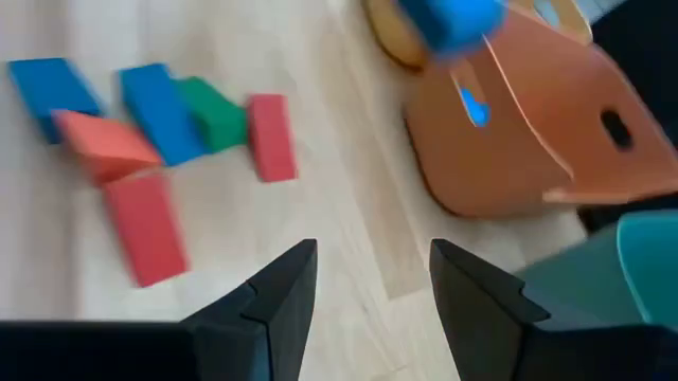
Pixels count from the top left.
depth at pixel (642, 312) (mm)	196
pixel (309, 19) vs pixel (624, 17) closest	pixel (309, 19)
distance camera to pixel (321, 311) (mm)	230
